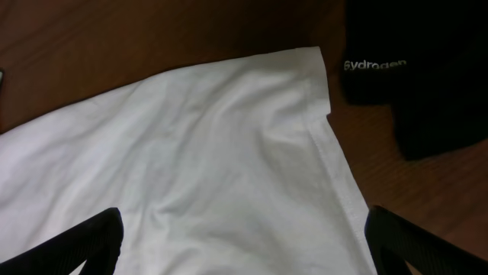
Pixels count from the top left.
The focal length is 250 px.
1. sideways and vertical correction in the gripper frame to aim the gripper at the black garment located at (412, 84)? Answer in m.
right by 0.140 / up by 0.026
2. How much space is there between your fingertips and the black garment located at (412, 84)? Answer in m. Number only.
0.193
